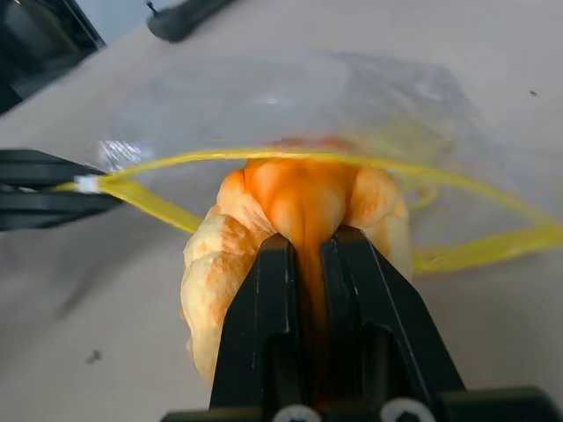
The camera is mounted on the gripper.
Operator: How much distance separates the camera from the orange snack near 294,229? Roughly is fine. Reply in plain English.
Robot: I'd estimate 84 mm.
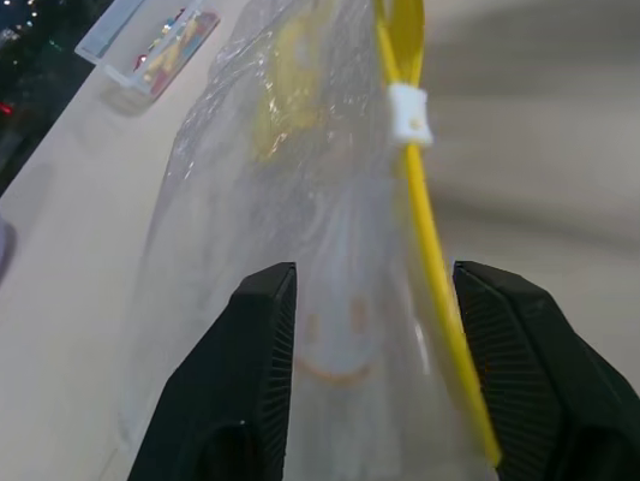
Operator: How much distance separates the camera from the spot at pixel 274,312? Roughly is fine. Reply in plain English.
Robot: I'd estimate 78 mm.
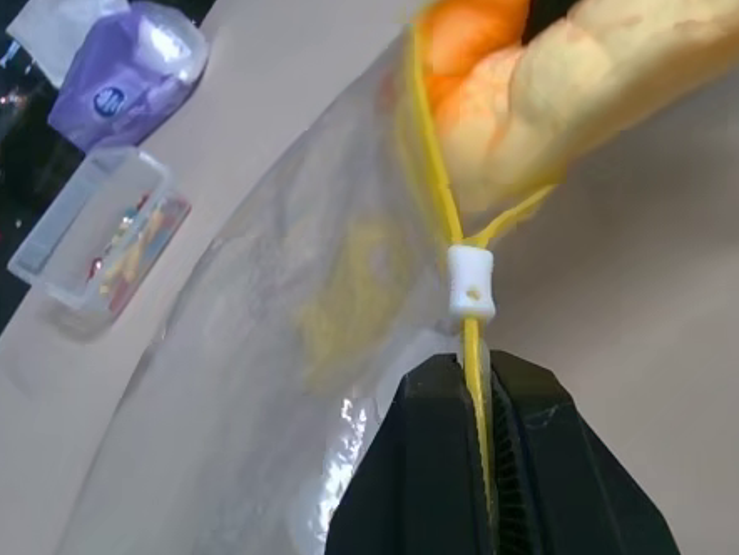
Operator: How much distance separates the camera from the spot at pixel 428,525? Roughly is fine. Reply in plain English.
Robot: I'd estimate 61 mm.
